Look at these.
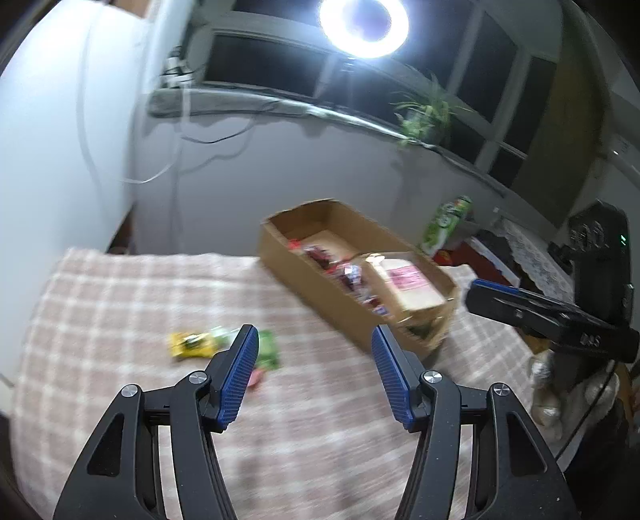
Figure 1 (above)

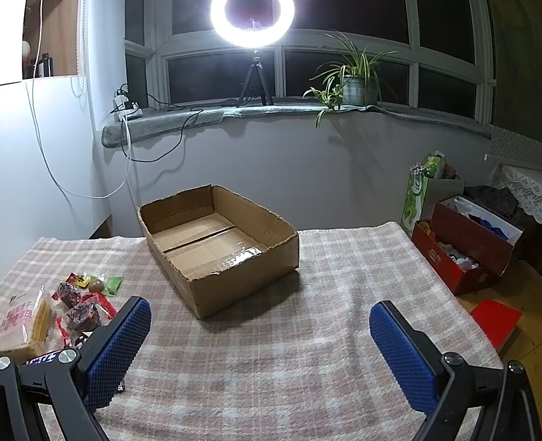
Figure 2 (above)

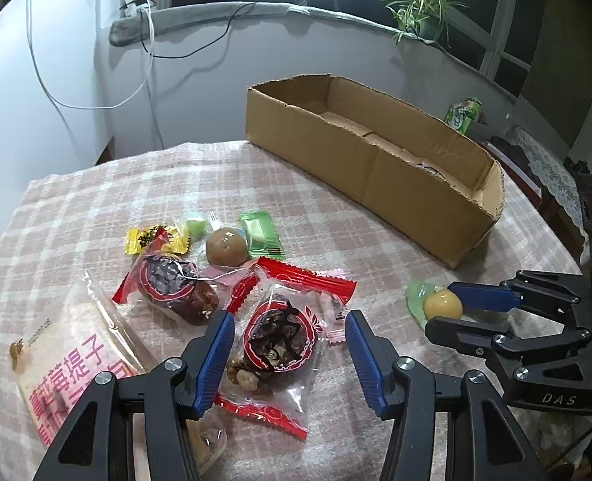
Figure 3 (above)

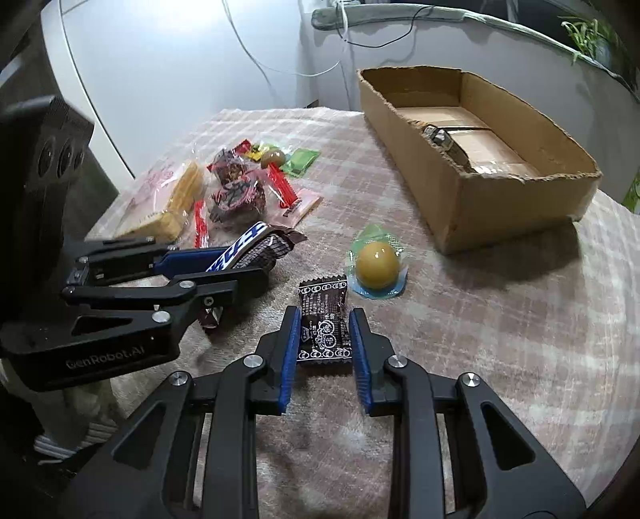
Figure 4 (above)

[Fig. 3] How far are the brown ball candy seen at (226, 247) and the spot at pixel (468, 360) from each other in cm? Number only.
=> 18.1
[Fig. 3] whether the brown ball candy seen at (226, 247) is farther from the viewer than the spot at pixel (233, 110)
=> No
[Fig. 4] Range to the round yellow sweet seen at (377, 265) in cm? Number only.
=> 13.3
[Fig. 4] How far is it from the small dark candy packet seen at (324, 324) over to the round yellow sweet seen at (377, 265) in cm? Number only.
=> 4.3
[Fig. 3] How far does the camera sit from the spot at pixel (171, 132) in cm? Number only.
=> 57.0
